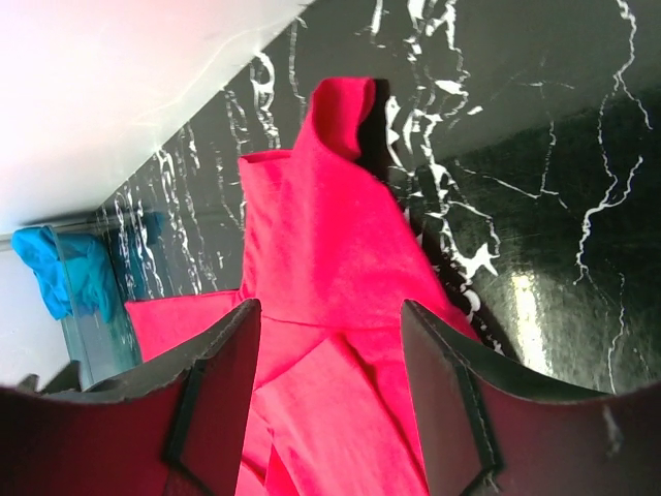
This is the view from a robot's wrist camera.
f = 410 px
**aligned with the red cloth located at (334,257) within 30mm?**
no

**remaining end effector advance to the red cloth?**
72mm

